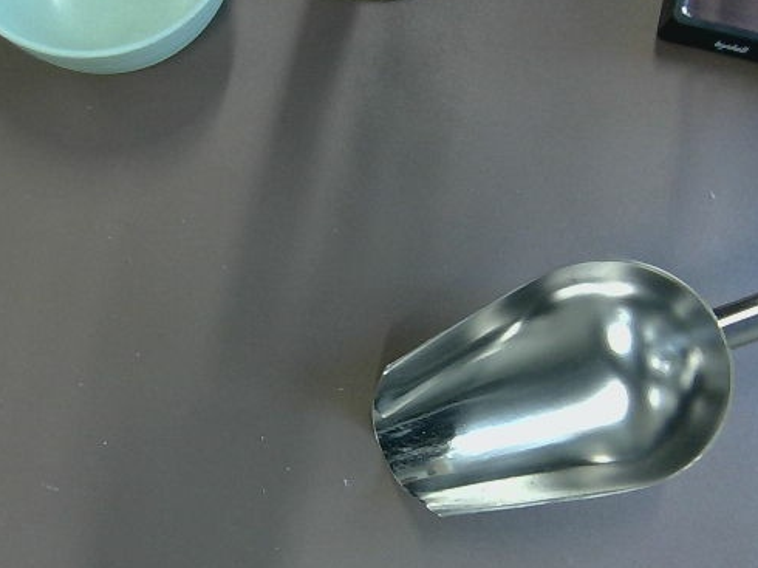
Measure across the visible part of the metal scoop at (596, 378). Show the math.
True span ≈ 14.7 cm
Edge pixels: (373, 408), (729, 361)
Span in pixels = √((729 - 373)² + (408 - 361)²) = 359 px
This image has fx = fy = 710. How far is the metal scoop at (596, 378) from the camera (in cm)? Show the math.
Depth = focal length · true span / span in pixels = 710 · 14.7 / 359 = 29.1 cm
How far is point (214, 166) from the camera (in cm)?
35.5
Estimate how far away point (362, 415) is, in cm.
33.7
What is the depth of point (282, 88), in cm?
36.0
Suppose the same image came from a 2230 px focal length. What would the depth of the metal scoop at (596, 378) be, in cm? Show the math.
Depth = focal length · true span / span in pixels = 2230 · 14.7 / 359 = 91.3 cm
